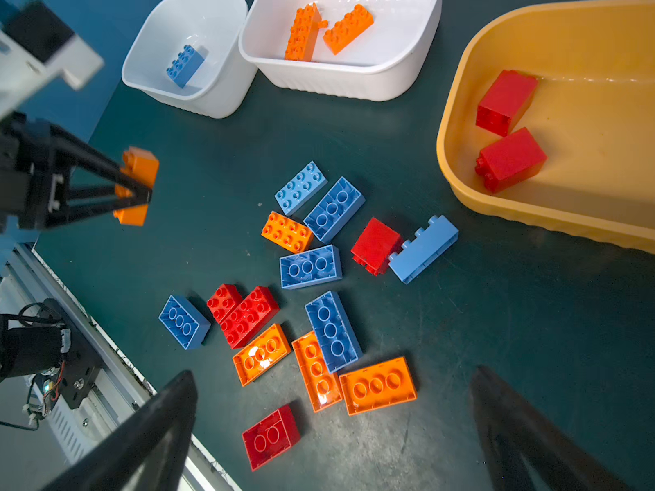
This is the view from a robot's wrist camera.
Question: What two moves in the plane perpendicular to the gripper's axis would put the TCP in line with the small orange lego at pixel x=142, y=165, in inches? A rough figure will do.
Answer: It's 7 in to the left and 1 in up.

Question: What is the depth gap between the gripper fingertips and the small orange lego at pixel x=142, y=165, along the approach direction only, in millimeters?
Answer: 191 mm more.

